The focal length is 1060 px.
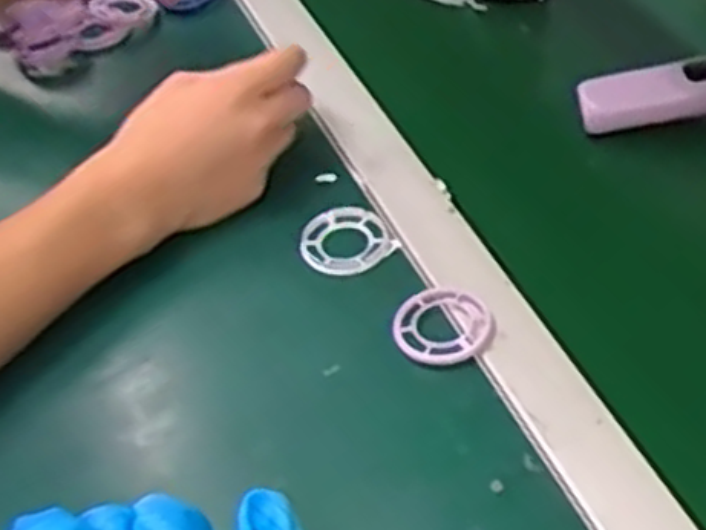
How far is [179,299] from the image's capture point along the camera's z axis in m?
0.606

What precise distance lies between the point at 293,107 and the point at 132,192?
4.47 inches

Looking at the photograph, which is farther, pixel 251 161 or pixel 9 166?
pixel 9 166

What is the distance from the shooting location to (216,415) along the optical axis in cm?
54.3

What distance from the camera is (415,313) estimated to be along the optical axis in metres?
0.581

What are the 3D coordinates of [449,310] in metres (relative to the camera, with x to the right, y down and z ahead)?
(0.053, 0.025, 0.578)

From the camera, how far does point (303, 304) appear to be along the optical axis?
59.3 centimetres

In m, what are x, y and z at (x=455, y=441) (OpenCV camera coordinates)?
(0.050, 0.086, 0.518)

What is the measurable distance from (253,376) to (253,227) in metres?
0.118

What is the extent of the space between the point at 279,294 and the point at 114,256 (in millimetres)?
96

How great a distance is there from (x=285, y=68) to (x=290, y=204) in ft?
0.272

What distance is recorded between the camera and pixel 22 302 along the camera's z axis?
1.841 ft

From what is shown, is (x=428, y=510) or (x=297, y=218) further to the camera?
(x=297, y=218)

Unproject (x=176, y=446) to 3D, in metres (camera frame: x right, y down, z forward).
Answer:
(-0.089, 0.092, 0.535)

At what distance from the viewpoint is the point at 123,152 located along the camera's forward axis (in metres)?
0.604

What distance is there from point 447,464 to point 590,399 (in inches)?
3.51

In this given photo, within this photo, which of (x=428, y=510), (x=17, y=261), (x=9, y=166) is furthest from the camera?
(x=9, y=166)

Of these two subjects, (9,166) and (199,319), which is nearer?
(199,319)

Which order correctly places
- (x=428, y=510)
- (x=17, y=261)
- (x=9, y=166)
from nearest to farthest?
(x=428, y=510) < (x=17, y=261) < (x=9, y=166)

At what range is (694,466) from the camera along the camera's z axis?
1.874 ft

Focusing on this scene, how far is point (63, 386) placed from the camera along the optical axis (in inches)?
22.29

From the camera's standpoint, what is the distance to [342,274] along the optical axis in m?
0.612

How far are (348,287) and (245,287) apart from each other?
5.9cm
